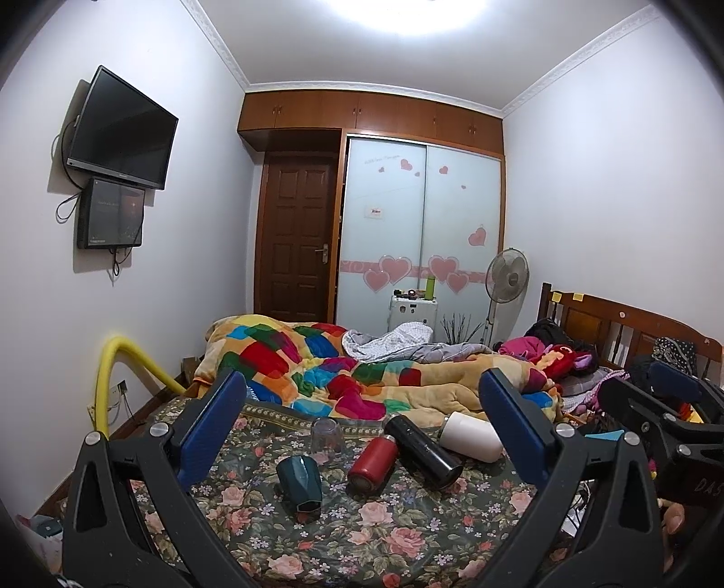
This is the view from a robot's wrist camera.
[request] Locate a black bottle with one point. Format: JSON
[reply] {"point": [423, 450]}
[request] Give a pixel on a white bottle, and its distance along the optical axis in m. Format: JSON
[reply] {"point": [470, 437], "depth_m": 0.5}
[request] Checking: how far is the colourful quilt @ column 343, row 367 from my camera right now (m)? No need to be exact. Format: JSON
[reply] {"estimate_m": 1.0}
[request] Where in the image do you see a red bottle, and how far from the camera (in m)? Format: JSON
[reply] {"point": [373, 466], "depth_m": 0.4}
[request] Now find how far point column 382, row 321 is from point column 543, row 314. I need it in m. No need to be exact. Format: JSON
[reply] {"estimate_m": 1.3}
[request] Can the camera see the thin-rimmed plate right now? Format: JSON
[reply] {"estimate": false}
